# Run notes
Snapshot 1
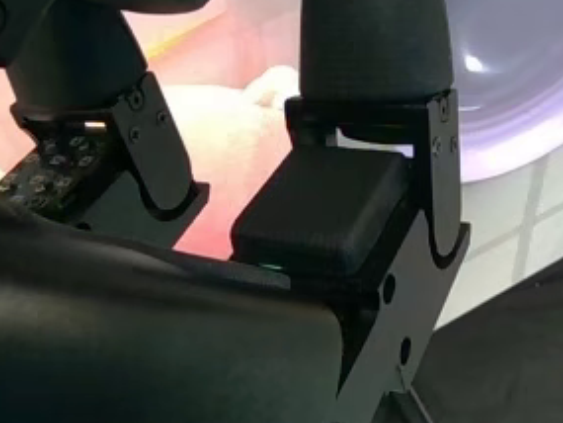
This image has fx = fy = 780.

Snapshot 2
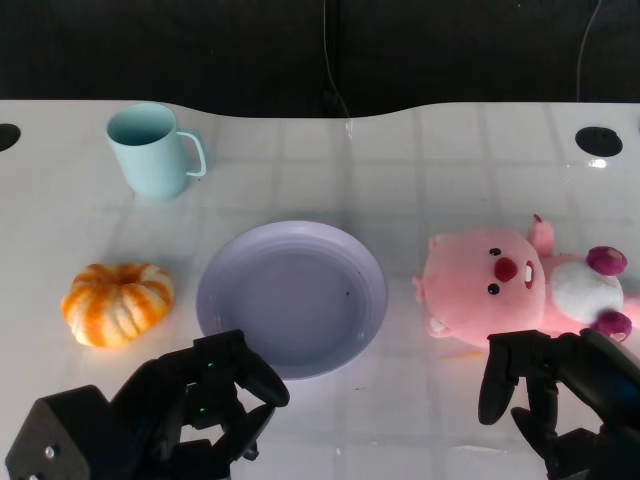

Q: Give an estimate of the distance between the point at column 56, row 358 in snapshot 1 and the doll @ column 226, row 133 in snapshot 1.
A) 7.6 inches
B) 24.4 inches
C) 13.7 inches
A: A
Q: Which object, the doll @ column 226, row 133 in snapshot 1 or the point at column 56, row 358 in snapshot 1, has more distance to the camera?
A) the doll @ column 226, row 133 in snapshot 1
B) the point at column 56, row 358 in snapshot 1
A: A
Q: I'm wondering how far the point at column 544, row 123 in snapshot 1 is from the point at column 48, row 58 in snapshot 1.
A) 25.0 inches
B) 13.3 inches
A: B
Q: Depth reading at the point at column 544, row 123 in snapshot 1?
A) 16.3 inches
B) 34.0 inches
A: A
